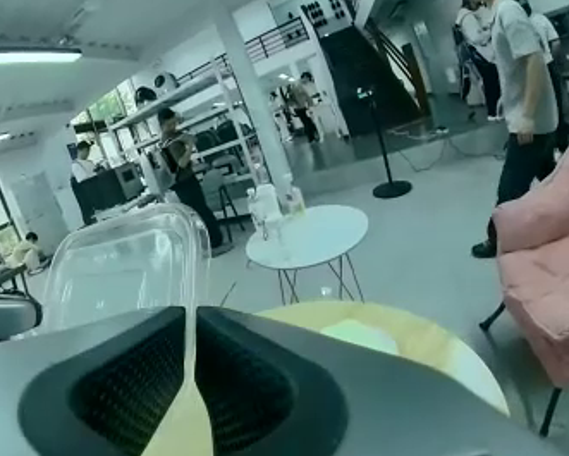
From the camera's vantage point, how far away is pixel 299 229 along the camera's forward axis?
112.0cm

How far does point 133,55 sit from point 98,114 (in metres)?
1.869

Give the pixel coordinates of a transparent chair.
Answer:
[122,262]

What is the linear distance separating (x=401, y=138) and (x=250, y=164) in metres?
2.081

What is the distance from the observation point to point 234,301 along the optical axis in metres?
1.888

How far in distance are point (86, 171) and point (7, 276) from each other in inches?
66.94

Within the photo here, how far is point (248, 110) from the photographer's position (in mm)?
2985

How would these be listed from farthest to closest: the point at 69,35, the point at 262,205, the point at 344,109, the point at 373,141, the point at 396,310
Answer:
1. the point at 344,109
2. the point at 373,141
3. the point at 69,35
4. the point at 262,205
5. the point at 396,310

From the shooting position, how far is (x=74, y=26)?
5.339 feet

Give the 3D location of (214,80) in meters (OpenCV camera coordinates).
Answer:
(-0.745, -1.746, 2.693)

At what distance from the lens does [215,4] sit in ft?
7.979

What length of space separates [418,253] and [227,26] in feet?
10.067

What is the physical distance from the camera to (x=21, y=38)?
125.4 cm

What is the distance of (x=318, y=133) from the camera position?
5339mm

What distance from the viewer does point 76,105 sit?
3364 millimetres

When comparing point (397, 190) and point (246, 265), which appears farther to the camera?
point (397, 190)

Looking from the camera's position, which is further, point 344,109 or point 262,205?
point 344,109

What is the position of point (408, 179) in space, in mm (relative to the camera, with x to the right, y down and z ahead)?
(1368, -480, 2911)
